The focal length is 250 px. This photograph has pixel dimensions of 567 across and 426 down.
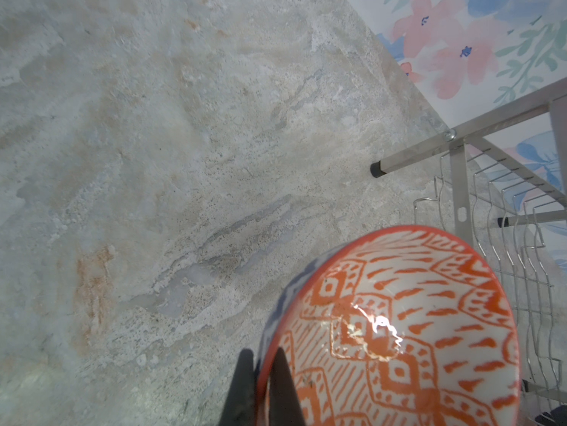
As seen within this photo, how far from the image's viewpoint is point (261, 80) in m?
0.23

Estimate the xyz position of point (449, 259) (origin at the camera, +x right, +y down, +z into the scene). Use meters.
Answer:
(0.076, 0.020, 0.125)

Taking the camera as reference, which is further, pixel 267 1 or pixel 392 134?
pixel 392 134

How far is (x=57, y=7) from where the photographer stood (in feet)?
0.50

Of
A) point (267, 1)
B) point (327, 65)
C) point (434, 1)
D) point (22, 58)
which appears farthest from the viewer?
point (434, 1)

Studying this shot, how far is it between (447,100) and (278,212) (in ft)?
1.13

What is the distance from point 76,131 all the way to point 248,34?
0.544ft

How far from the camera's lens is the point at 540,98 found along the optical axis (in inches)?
8.01

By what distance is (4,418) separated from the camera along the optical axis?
0.364 ft

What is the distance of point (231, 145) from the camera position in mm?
203

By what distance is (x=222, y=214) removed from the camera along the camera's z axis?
18.9 centimetres

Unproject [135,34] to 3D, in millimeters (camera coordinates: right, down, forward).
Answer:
(-108, -121, 175)

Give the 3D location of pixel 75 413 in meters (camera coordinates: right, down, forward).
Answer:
(-0.113, 0.102, 0.126)

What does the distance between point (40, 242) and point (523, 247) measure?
25.10 inches

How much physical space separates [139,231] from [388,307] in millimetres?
153

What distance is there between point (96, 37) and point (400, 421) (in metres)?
0.28

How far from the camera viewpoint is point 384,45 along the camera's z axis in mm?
359

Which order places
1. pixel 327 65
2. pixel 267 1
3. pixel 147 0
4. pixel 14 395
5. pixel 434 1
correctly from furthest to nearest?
1. pixel 434 1
2. pixel 327 65
3. pixel 267 1
4. pixel 147 0
5. pixel 14 395

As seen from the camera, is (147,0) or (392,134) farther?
(392,134)

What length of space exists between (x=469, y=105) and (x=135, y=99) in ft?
1.47

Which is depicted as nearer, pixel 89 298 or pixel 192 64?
pixel 89 298

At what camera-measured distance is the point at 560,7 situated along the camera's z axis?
11.77 inches

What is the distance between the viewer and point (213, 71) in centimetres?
20.5
